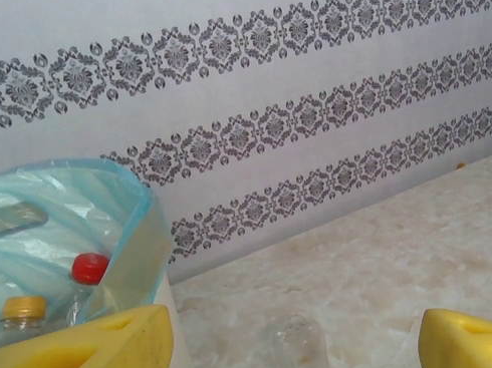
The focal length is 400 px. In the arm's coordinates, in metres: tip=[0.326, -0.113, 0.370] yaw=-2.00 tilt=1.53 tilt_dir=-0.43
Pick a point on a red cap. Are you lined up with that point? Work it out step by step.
Red cap: pixel (88, 269)
Spot straight below the gripper: below the image
Offset right in the image ≈ -0.204 m
Offset up in the image ≈ 0.209 m
Image right, in the arm's axes = (cos(yaw), sin(yaw)) = (cos(-2.00), sin(-2.00)) = (-0.416, -0.909)
Image up, in the arm's axes = (-sin(yaw), cos(yaw)) = (0.909, -0.416)
Move = offset right × image right + offset up × image up = -0.204 × (-0.416, -0.909) + 0.209 × (0.909, -0.416) = (0.275, 0.098) m
Target = tip + move = (0.326, -0.113) + (0.275, 0.098) = (0.601, -0.015) m
Distance to move = √(0.275² + 0.098²) = 0.292 m
Lined up (within 0.02 m)? 0.292 ≥ 0.02, so no
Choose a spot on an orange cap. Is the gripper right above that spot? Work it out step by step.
Orange cap: pixel (19, 307)
Spot straight below the gripper: below the image
Offset right in the image ≈ -0.241 m
Offset up in the image ≈ 0.164 m
Image right, in the arm's axes = (cos(yaw), sin(yaw)) = (cos(-2.00), sin(-2.00)) = (-0.416, -0.909)
Image up, in the arm's axes = (-sin(yaw), cos(yaw)) = (0.909, -0.416)
Move = offset right × image right + offset up × image up = -0.241 × (-0.416, -0.909) + 0.164 × (0.909, -0.416) = (0.249, 0.151) m
Target = tip + move = (0.326, -0.113) + (0.249, 0.151) = (0.575, 0.038) m
Distance to move = √(0.249² + 0.151²) = 0.291 m
Lined up (within 0.02 m)? 0.291 ≥ 0.02, so no
